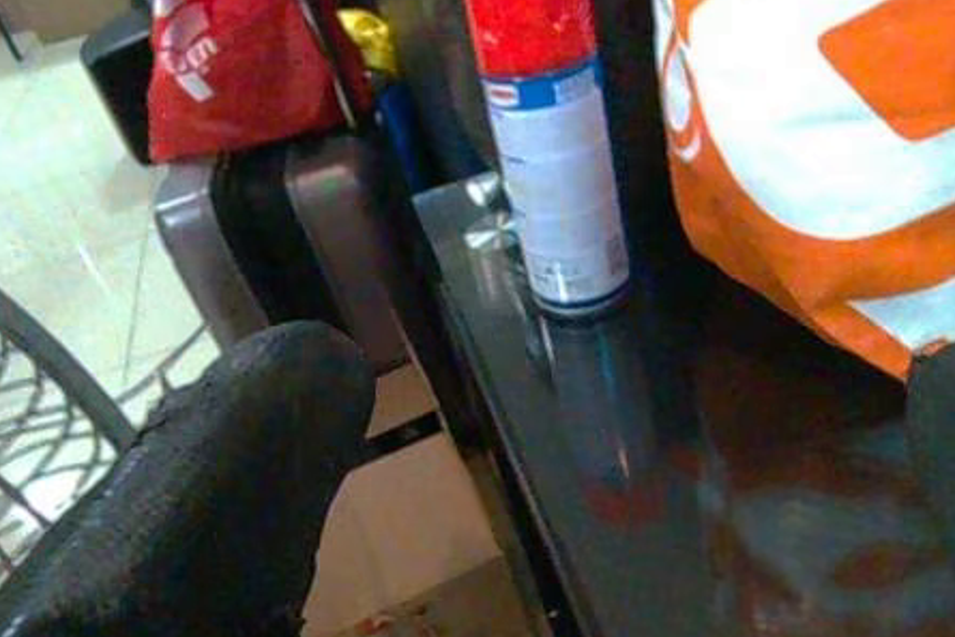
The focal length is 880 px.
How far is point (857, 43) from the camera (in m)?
0.327
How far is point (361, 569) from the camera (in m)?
0.866
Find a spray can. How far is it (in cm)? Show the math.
Location: (546, 116)
Endpoints: (491, 134), (605, 113)
Size in the image = √((605 − 491)² + (134 − 113)²) = 116 px
True size ≈ 5.9 cm
Depth = focal length × true size ÷ size in the image = 880 × 5.9 ÷ 116 = 44.8 cm
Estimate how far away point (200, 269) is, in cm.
101.0
